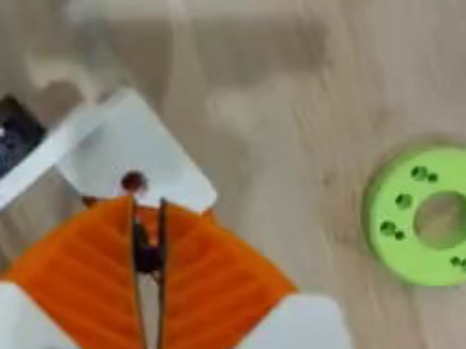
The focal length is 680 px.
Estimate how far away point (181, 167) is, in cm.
25.2
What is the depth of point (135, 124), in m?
0.247
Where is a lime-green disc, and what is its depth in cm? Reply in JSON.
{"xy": [431, 172], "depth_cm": 41.4}
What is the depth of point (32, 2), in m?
0.403
